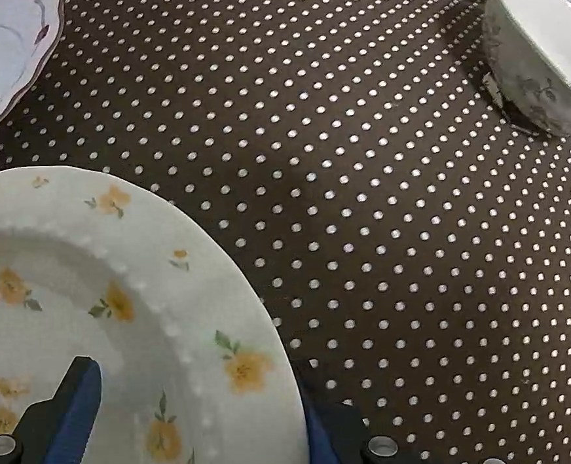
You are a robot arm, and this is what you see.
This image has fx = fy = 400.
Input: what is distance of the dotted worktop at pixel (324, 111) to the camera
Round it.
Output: It's about 21 centimetres away.
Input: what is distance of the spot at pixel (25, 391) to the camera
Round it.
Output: It's about 11 centimetres away.
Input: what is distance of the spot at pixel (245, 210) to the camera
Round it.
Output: It's about 18 centimetres away.
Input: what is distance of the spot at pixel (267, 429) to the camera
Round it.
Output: It's about 9 centimetres away.
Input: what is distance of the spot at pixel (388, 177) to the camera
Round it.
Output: It's about 20 centimetres away.
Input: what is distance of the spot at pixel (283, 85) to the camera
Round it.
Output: It's about 21 centimetres away.
